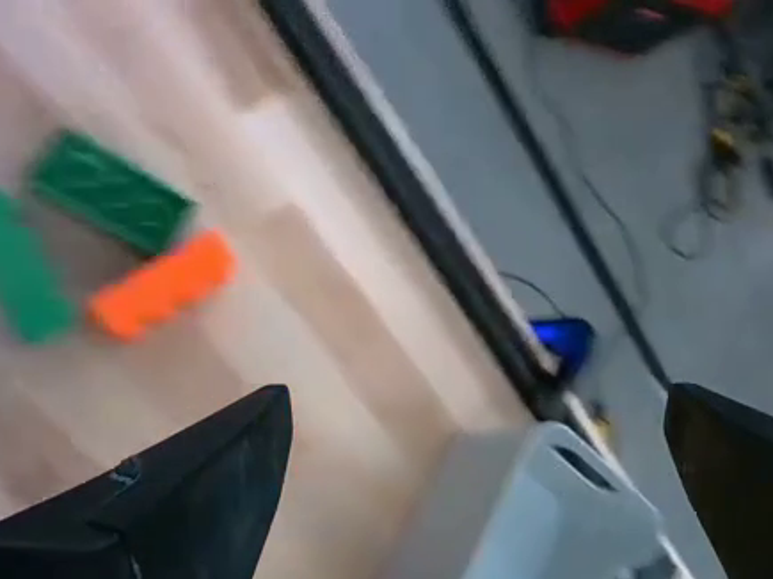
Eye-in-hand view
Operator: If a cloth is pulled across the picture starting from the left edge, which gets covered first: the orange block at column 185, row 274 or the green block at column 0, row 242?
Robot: the green block
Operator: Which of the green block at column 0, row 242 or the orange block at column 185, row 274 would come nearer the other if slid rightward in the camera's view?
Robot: the green block
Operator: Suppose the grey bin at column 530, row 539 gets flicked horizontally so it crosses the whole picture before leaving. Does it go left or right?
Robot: left
